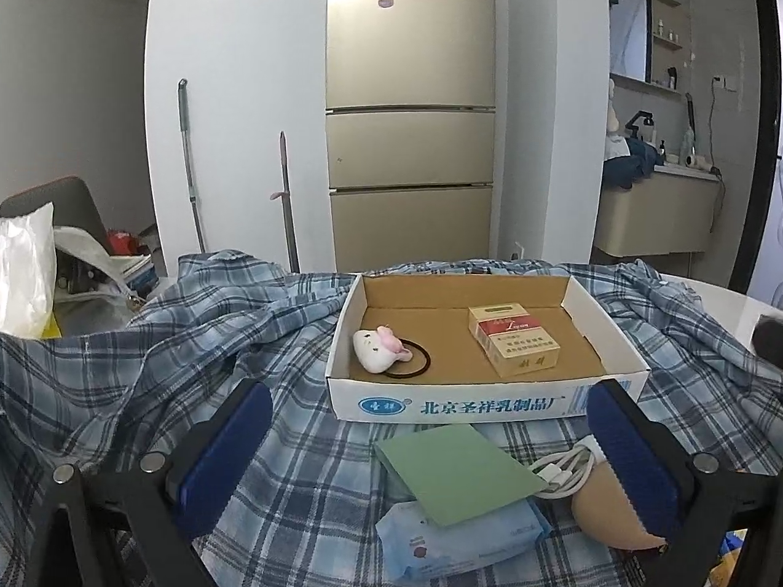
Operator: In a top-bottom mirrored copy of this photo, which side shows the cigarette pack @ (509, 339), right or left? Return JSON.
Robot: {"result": "right"}
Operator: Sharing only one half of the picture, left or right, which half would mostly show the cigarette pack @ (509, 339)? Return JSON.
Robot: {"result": "right"}
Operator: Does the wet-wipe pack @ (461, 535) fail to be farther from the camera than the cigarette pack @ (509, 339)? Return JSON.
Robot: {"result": "yes"}
